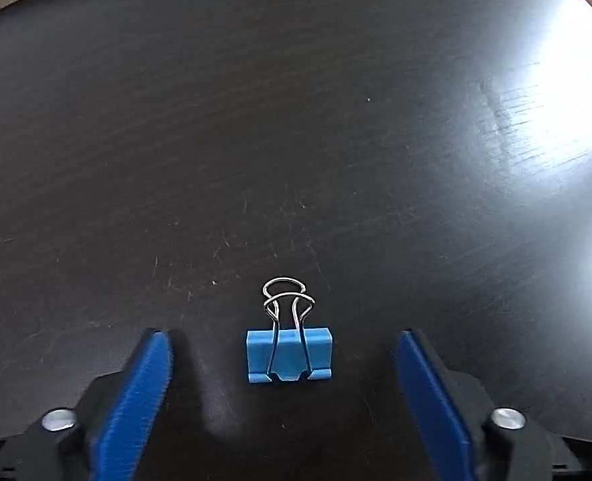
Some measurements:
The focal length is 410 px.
(1) Nearer to camera: the surface at [493, 74], or the surface at [366, 304]?
Solution: The surface at [366, 304]
(2) Check whether the distance from the camera to the surface at [1, 138] is below 0.4 metres.
Solution: Yes
(3) i need the depth for the surface at [533, 401]
I need it in m.
Solution: 0.124 metres
(4) Tell me how far into the scene the surface at [13, 81] sits, measured from the camera. I need it in m.
Solution: 0.158 metres
